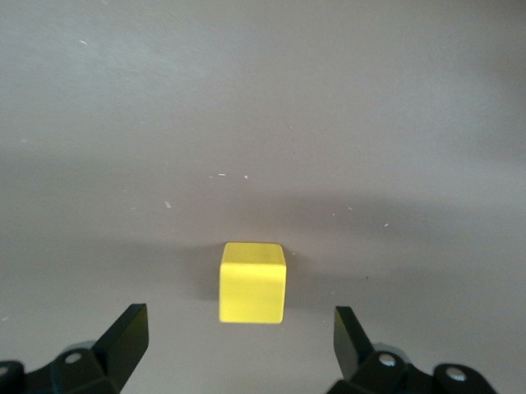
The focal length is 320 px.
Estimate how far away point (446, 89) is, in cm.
26.0
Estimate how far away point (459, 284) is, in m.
0.297
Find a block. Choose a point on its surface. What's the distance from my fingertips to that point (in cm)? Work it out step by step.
Where the fingertips would meet: pixel (244, 313), depth ≈ 16.4 cm
Block: pixel (251, 281), depth ≈ 23.9 cm
Ahead = object depth - fingertip depth = 23.9 - 16.4 = 7.5 cm
Right of the fingertips ≈ 0.1 cm
Down from the fingertips ≈ 0.3 cm
Total distance = sqrt(ahead^2 + right^2 + down^2) = sqrt(7.5^2 + 0.1^2 + 0.3^2) = 7.5 cm
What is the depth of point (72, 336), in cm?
30.2
